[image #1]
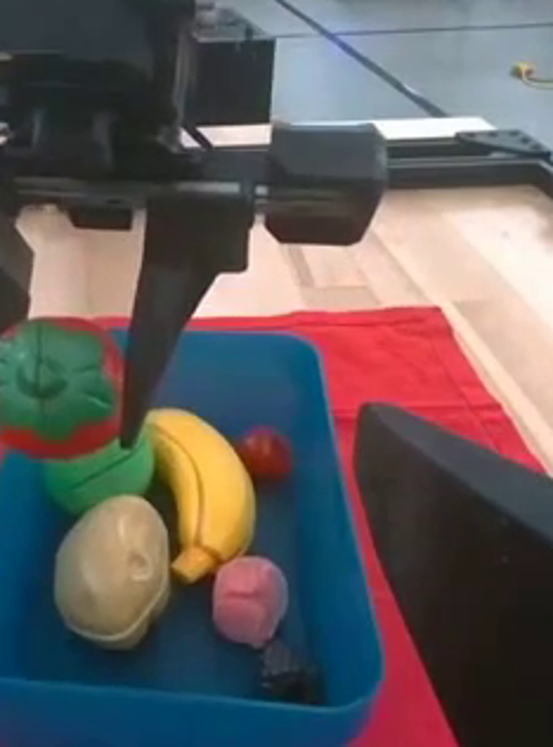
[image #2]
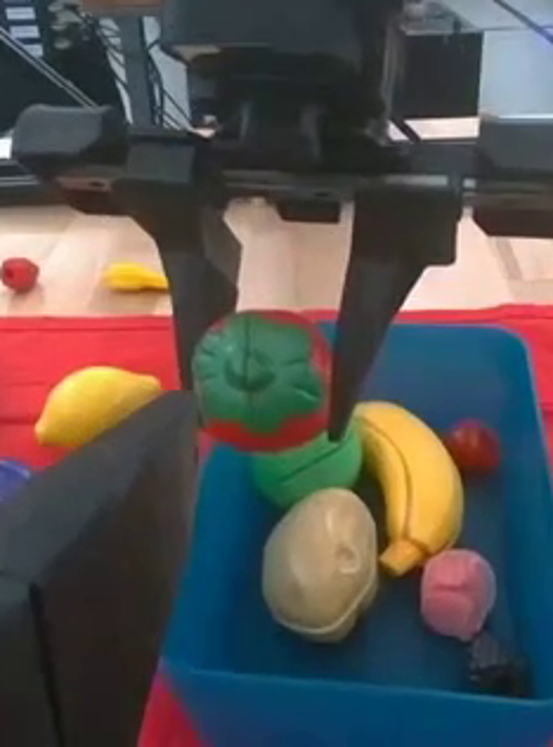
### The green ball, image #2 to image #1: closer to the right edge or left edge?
Left edge.

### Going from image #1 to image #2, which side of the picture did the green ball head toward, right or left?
Right.

